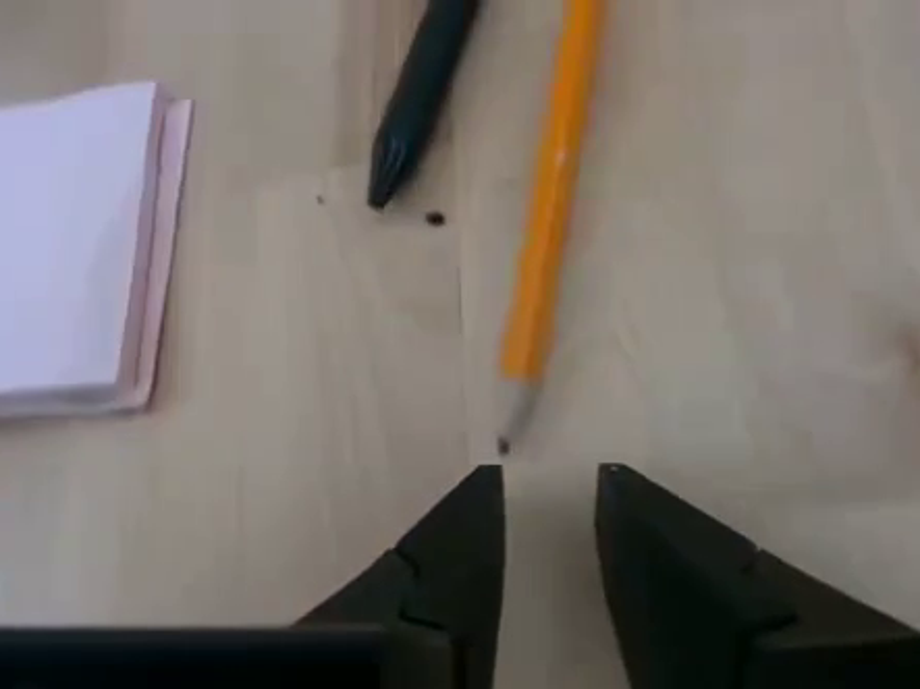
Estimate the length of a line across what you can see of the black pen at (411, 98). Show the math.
Actual span ≈ 1.0 cm
Endpoints: (392, 91), (441, 110)
Span in the image = √((441 − 392)² + (110 − 91)²) = 53 px
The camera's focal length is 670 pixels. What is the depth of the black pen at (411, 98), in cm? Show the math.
Distance from the camera = focal length × actual span ÷ span in the image = 670 × 1.0 ÷ 53 = 12.6 cm
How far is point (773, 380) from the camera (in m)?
0.104
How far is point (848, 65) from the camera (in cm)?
11.1
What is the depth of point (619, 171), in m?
0.119
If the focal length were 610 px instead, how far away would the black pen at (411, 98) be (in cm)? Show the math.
Distance from the camera = focal length × actual span ÷ span in the image = 610 × 1.0 ÷ 53 = 11.5 cm
